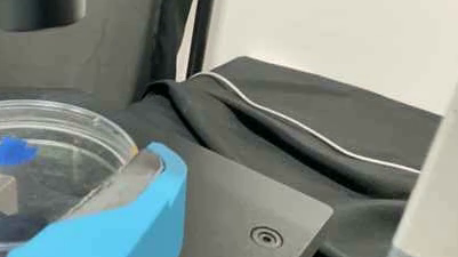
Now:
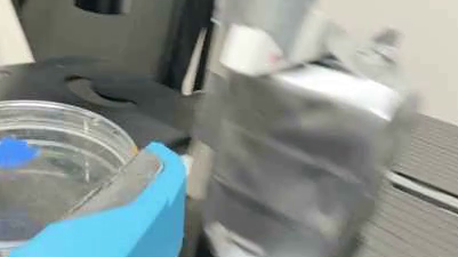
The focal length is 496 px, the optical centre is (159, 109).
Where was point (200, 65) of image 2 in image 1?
[196, 35]
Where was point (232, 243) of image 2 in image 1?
out of view
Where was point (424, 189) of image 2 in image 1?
out of view
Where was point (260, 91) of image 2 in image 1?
out of view
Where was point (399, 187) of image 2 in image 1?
out of view
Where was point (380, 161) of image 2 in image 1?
out of view
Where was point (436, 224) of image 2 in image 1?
out of view
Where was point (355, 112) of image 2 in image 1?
out of view
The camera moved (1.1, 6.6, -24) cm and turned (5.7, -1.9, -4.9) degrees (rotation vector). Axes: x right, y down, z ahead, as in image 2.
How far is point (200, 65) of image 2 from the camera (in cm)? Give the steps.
Same point in image 1: (196, 35)
Lens distortion: small
With the camera's turn undone = (196, 35) rotated by (-5.7, 1.9, 4.9) degrees = (216, 89)
Shift in y = 89 - 65 = 24 px
Pixels from centre = 89 - 109 = -20 px
Depth = (focal length * move down - pixels from centre * move ahead) / shift = (496 * 6.6 - (-20) * (-24)) / 24 = (3273.6 - 480) / 24 = 2793.6 / 24 = 116.4 cm
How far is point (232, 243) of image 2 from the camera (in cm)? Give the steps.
Same point in image 1: out of view, so can't triangulate
Depth by eye: about 33.2 cm
